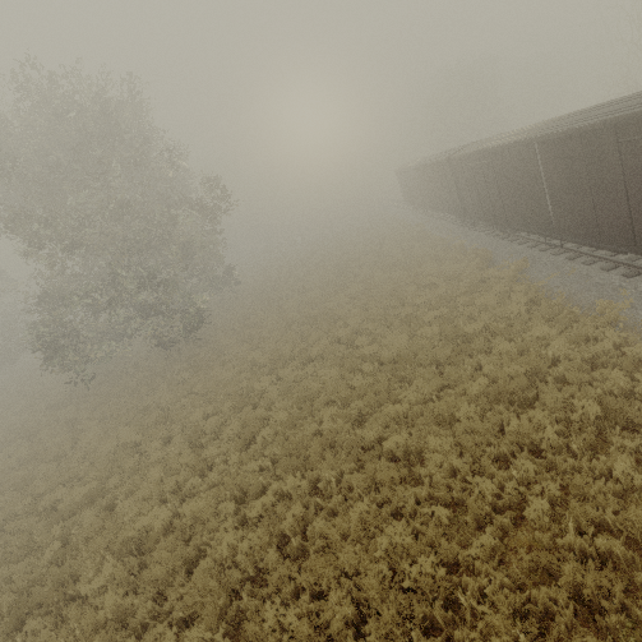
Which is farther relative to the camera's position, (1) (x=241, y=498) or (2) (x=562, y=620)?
(1) (x=241, y=498)

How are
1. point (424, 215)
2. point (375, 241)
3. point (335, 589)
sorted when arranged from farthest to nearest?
point (424, 215)
point (375, 241)
point (335, 589)

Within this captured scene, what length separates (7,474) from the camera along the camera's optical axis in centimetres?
1785

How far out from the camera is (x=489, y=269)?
16882 millimetres

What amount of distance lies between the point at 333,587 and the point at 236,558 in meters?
2.23

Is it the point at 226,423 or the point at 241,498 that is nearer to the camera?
the point at 241,498

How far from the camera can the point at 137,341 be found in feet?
110

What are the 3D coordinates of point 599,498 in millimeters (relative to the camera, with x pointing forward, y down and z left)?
(6362, 2827, -4471)

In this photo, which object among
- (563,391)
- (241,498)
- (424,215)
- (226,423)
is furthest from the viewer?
(424,215)

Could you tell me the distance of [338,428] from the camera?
36.6ft

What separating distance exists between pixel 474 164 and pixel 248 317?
53.7 feet

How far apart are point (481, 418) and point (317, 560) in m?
4.81

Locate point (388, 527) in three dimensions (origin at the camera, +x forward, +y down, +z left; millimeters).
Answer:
(7352, 3608, -1226)

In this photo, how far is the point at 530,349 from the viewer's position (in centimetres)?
1078

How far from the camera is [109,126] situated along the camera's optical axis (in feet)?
68.0

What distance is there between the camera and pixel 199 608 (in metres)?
8.00

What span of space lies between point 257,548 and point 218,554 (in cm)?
122

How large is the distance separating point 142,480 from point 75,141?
720 inches

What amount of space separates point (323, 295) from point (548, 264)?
1302 centimetres

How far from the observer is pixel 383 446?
10290 mm

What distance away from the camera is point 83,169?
2061 cm
